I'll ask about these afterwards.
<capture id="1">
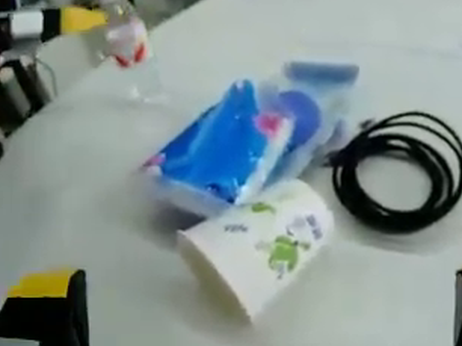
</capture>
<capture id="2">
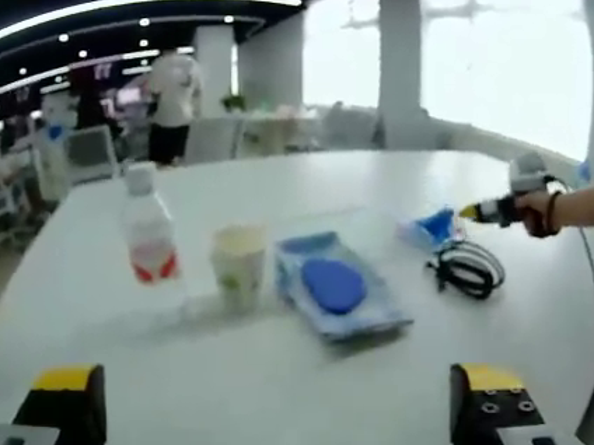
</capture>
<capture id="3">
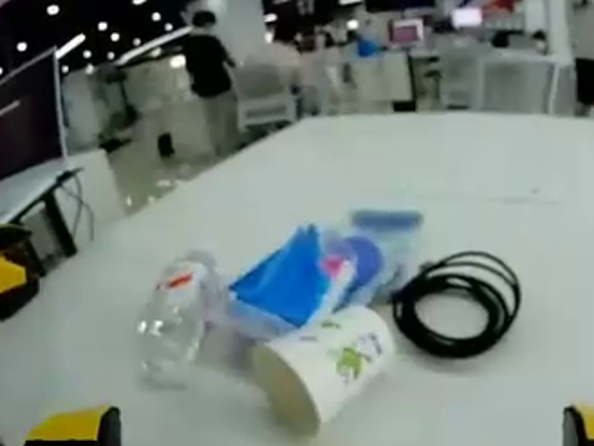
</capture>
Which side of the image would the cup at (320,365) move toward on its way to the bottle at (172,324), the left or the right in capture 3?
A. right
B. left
B. left
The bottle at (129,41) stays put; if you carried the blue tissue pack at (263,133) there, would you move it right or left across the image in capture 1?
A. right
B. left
B. left
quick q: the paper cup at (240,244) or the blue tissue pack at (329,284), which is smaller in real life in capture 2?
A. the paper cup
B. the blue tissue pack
A. the paper cup
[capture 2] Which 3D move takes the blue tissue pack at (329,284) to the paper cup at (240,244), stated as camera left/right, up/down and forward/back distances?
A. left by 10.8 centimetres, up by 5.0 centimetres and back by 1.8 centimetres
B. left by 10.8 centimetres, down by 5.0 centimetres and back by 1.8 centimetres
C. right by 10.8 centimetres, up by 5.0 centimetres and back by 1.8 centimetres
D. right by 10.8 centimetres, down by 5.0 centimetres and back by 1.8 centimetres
A. left by 10.8 centimetres, up by 5.0 centimetres and back by 1.8 centimetres
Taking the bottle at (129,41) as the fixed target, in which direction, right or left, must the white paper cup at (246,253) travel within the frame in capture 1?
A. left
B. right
A. left
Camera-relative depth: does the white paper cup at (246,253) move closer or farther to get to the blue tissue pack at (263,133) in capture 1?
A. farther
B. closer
A. farther
